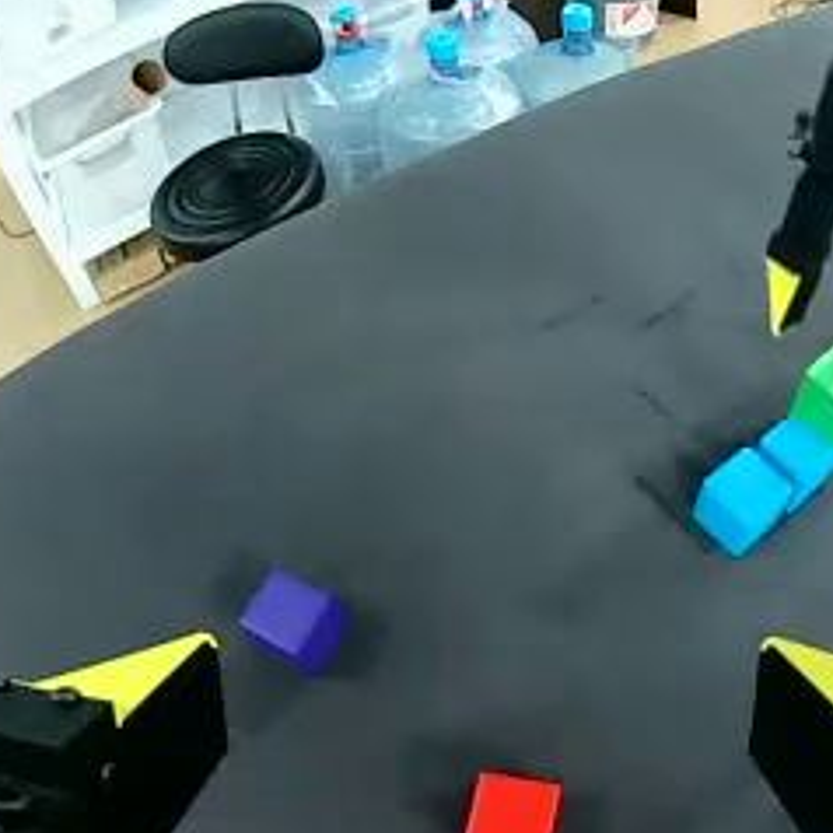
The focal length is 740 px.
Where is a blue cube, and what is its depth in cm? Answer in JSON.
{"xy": [743, 502], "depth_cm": 29.6}
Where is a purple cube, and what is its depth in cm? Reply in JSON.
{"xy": [292, 617], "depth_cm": 27.9}
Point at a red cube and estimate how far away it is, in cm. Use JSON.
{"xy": [509, 820], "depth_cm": 22.5}
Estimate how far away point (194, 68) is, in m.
1.117
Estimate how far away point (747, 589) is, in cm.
30.0
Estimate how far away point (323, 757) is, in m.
0.268
